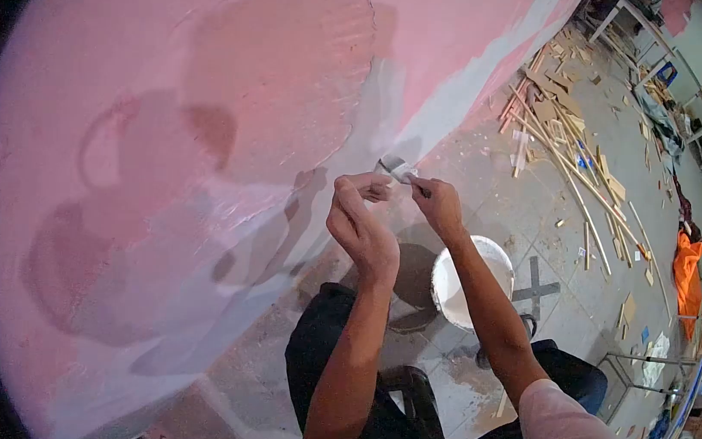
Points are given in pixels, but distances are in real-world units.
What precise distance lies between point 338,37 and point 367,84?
109 mm

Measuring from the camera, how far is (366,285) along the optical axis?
30.5 cm

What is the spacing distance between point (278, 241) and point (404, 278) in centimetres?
60.0

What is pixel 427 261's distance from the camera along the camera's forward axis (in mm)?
949

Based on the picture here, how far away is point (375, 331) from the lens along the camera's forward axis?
0.304 m

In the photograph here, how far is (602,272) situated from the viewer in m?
0.882

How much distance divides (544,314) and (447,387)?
54.2 cm

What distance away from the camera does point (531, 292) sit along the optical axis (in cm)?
91.7

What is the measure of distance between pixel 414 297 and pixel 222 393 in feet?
2.882

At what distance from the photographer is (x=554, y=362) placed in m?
0.493

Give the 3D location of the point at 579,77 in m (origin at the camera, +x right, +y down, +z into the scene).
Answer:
(1.703, -1.090, 1.208)

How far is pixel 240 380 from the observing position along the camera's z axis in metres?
0.847

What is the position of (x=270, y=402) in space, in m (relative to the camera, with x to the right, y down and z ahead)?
(-0.349, 0.745, 0.857)

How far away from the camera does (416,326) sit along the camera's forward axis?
2.967 ft

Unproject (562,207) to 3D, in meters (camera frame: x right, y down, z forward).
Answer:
(1.051, -0.060, 1.004)

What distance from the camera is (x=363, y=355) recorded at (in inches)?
11.72
